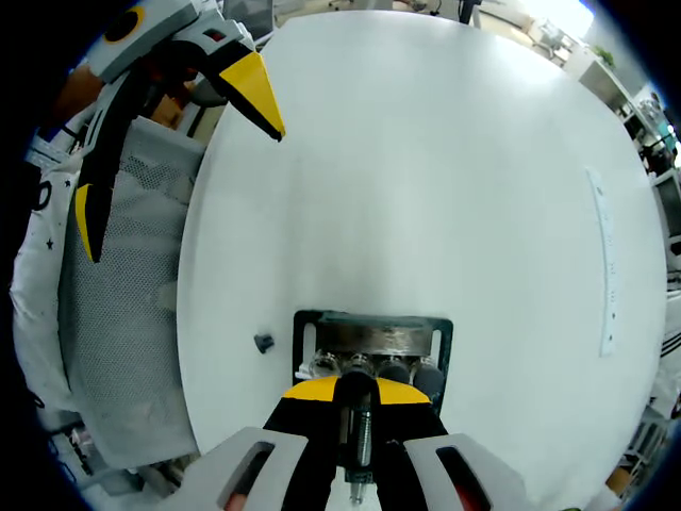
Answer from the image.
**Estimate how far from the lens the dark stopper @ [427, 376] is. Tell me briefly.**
It's 120 millimeters away.

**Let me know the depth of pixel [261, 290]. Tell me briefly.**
Depth: 199 millimeters.

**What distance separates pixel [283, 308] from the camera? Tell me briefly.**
About 196 millimeters.

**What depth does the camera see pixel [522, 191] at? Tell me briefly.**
190 millimeters or so.

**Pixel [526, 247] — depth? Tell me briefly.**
Close to 184 millimeters.

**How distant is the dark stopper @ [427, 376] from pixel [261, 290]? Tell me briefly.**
They're about 158 millimeters apart.

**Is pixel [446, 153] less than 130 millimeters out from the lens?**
no

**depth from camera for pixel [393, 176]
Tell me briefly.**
Pixel [393, 176] sits about 201 millimeters away.

